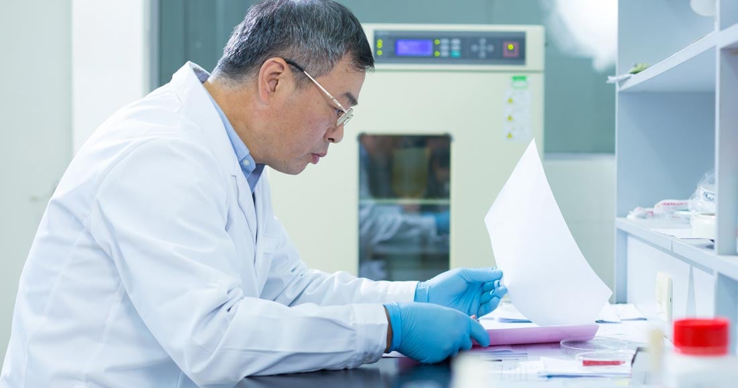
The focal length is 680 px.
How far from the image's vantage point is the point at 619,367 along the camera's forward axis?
3.03 ft

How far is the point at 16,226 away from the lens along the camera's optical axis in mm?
2463

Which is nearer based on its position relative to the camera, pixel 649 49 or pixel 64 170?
pixel 649 49

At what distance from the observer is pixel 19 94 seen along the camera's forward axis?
2449mm

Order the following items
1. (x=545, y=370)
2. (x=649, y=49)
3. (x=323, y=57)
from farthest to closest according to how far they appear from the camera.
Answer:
1. (x=649, y=49)
2. (x=323, y=57)
3. (x=545, y=370)

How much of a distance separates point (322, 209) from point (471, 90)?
0.63 meters

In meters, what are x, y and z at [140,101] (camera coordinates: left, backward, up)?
(0.40, -1.18, 0.16)

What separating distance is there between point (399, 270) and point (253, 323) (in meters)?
1.49

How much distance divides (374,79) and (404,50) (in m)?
0.14

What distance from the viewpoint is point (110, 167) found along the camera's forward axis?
39.1 inches

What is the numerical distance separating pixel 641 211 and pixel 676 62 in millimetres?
468

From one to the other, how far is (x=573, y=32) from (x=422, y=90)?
88 cm

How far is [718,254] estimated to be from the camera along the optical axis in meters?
0.88

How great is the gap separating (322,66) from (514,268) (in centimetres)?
48

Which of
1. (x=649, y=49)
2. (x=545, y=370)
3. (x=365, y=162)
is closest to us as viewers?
(x=545, y=370)

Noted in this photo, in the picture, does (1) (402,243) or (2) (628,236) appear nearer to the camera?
(2) (628,236)

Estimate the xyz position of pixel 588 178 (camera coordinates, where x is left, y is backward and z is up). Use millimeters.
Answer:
(-859, -2648, 62)

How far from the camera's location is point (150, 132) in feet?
3.43

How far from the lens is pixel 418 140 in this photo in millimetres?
2299

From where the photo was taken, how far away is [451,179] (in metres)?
2.26

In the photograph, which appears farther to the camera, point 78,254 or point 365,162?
point 365,162

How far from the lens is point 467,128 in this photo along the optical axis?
2234 millimetres

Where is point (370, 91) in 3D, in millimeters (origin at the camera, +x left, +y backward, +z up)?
(-6, -2225, 337)
